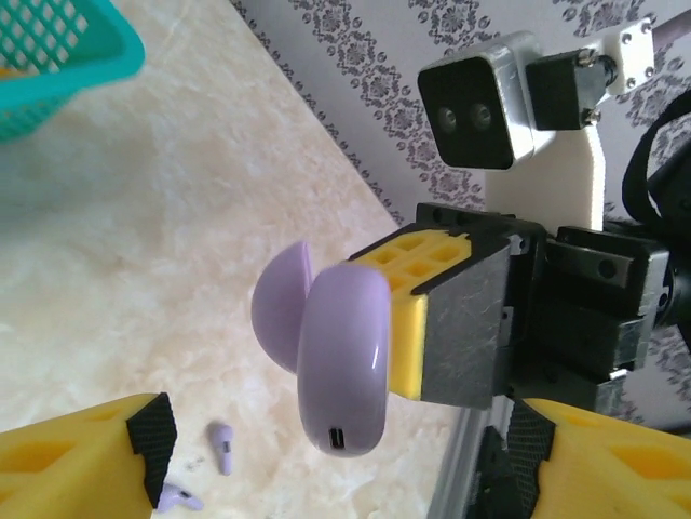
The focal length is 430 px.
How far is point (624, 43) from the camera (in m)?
0.133
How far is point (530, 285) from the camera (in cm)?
15.0
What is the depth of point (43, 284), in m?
0.273
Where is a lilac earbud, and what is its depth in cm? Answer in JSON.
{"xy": [221, 433], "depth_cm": 30.1}
